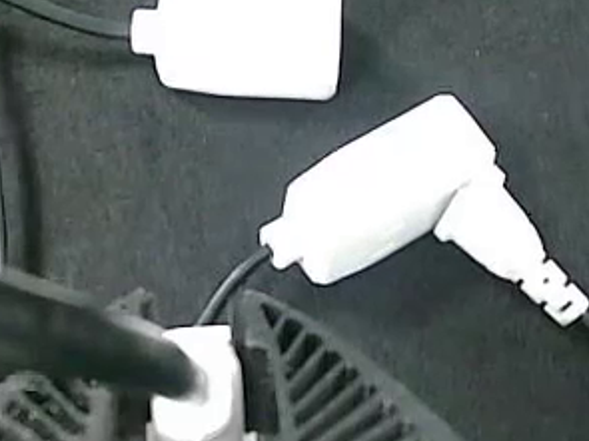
(1) Which of these is closer to the viewer: the surface at <352, 266> or the surface at <310, 334>?
Solution: the surface at <310, 334>
(2) Which of these is closer to the viewer: the surface at <486, 220> or the surface at <184, 144>?
Solution: the surface at <486, 220>
(3) Along the viewing direction, how far away is the surface at <222, 282>? I need it in millimetres. A rough figure will do.
Solution: about 225 mm
(4) Distance, the surface at <310, 334> to the surface at <352, 266>? I need it in millimetres. A rough figure will do.
Solution: about 94 mm
(5) How far into the scene is the surface at <158, 234>, counting from the camera? I need it in millimetres. A rough figure will do.
Solution: about 230 mm
(6) The surface at <184, 144> and the surface at <158, 234>: distance? I need it in millimetres. A rough figure will do.
Solution: about 27 mm
